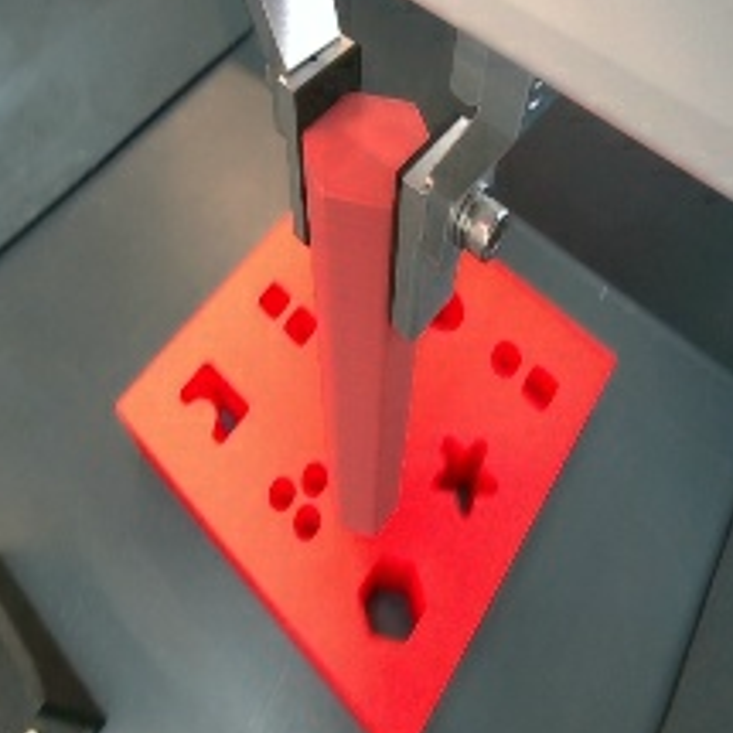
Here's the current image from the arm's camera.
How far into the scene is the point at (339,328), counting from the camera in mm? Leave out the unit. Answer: 147
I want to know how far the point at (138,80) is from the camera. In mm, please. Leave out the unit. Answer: 490
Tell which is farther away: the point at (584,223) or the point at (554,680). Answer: point at (584,223)
